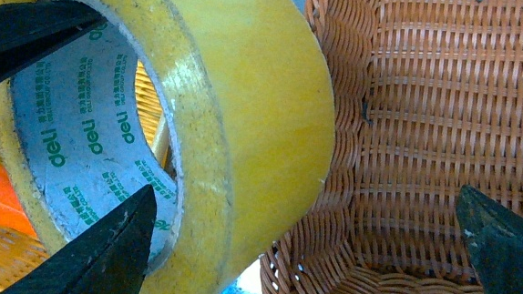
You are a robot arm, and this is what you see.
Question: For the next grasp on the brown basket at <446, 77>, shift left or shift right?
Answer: right

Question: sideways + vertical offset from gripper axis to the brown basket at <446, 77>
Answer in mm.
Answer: 101 to the right and 23 down

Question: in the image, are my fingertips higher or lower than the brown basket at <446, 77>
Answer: lower

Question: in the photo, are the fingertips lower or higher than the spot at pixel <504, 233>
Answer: higher

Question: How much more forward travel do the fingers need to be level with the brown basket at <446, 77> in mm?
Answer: 129

